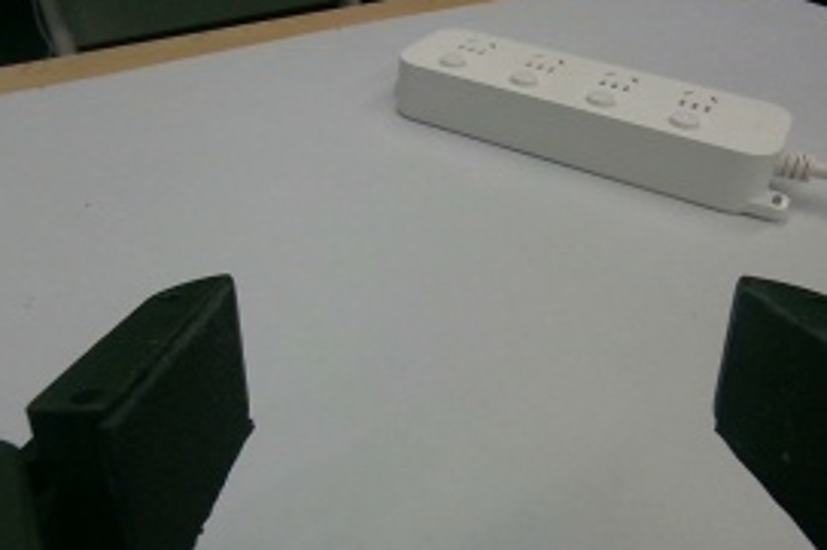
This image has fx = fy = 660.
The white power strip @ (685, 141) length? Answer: Approx. 7.6 in.
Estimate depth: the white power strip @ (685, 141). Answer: Approx. 12.0 in.
